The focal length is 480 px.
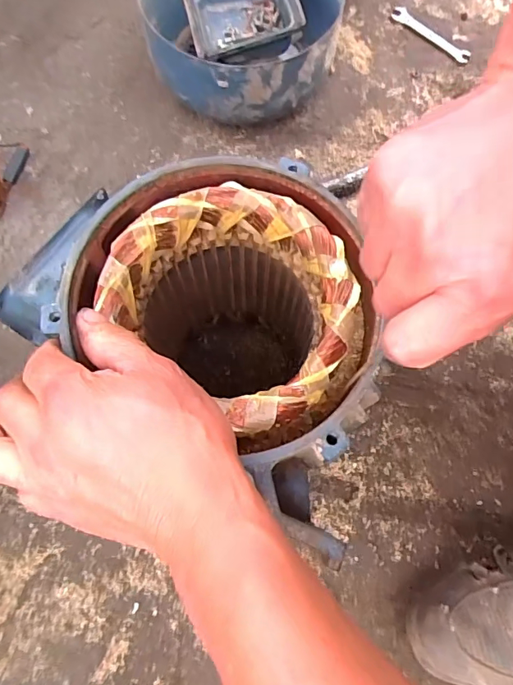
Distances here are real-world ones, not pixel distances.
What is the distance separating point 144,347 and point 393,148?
0.472 ft

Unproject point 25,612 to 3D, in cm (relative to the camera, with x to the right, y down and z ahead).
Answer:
(-19.7, 23.1, 40.7)

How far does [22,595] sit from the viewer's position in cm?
41.1

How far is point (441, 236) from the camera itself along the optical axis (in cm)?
17.3

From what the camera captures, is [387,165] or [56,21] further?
[56,21]

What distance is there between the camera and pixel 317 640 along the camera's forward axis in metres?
0.165

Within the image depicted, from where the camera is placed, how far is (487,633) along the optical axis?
1.208 ft

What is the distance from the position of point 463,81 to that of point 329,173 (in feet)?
0.738

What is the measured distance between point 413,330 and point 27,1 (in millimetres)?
723

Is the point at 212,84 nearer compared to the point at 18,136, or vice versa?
the point at 212,84

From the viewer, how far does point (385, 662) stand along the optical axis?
0.177 metres

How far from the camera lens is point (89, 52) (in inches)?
23.99

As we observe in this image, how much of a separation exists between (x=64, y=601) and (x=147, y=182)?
0.355 metres

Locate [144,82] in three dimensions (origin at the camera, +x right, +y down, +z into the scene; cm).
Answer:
(-13.8, -32.0, 59.9)

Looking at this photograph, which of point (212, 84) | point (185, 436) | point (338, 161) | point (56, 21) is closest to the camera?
point (185, 436)

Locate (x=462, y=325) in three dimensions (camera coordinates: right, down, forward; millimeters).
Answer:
(78, -6, 179)

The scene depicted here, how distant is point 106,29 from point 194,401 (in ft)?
1.997

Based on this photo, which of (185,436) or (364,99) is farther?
(364,99)

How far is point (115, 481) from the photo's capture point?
0.673 ft

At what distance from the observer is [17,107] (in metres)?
0.577

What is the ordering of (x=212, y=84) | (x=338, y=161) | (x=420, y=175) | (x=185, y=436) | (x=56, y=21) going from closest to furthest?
(x=420, y=175) < (x=185, y=436) < (x=212, y=84) < (x=338, y=161) < (x=56, y=21)

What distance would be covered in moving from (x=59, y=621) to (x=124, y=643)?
59 millimetres

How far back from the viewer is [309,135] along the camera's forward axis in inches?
22.51
